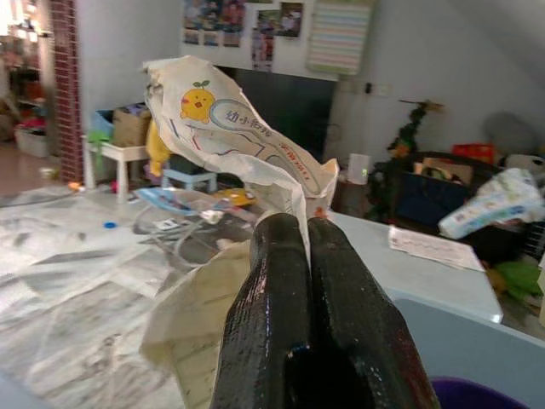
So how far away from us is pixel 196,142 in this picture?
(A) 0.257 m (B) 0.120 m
B
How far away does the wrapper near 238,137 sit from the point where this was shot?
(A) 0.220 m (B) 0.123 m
B
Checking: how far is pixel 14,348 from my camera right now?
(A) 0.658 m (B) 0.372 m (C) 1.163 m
C
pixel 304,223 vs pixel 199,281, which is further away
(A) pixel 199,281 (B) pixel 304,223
A
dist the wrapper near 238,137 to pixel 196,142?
0.015 m.
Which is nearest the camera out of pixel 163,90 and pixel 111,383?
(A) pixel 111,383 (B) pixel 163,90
B
